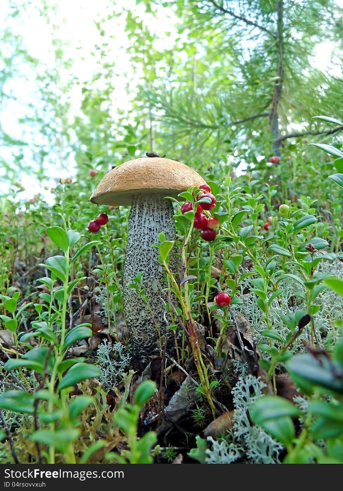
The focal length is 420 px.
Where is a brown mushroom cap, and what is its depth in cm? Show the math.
Pixel: (144, 180)
Endpoints: (95, 189), (197, 172)
Size in the image = sqrt((197 - 95)^2 + (189 - 172)^2) = 103 px
Real size: about 6.0 cm
Depth = focal length * real size / size in the image = 420 * 6.0 / 103 = 24.5 cm
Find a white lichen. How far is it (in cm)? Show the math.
Pixel: (112, 362)
Endpoints: (111, 387), (114, 342)
Size in the image = sqrt((114 - 111)^2 + (387 - 342)^2) = 45 px
Real size: about 2.6 cm
Depth = focal length * real size / size in the image = 420 * 2.6 / 45 = 24.3 cm
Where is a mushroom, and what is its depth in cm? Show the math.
Pixel: (141, 238)
Endpoints: (141, 365), (147, 157)
Size in the image = sqrt((147 - 141)^2 + (365 - 157)^2) = 208 px
Real size: about 12.9 cm
Depth = focal length * real size / size in the image = 420 * 12.9 / 208 = 26.0 cm
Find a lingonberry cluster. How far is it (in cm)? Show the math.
Pixel: (203, 217)
Endpoints: (199, 186), (208, 241)
Size in the image = sqrt((208 - 199)^2 + (241 - 186)^2) = 56 px
Real size: about 2.9 cm
Depth = focal length * real size / size in the image = 420 * 2.9 / 56 = 21.8 cm
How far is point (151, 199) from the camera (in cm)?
27.1
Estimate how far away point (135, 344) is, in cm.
26.0
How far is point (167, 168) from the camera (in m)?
0.243
